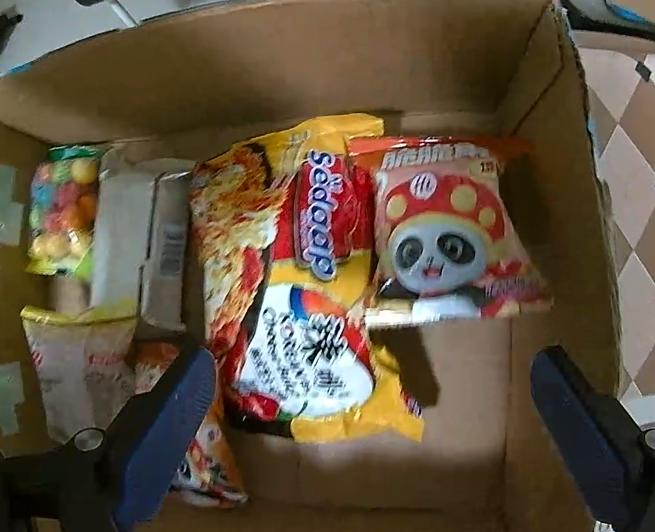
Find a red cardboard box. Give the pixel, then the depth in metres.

not visible

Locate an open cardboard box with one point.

column 264, row 67

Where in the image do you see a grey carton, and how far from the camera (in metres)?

column 132, row 247, 0.227 meters

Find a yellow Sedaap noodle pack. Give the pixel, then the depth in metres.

column 299, row 275, 0.198 meters

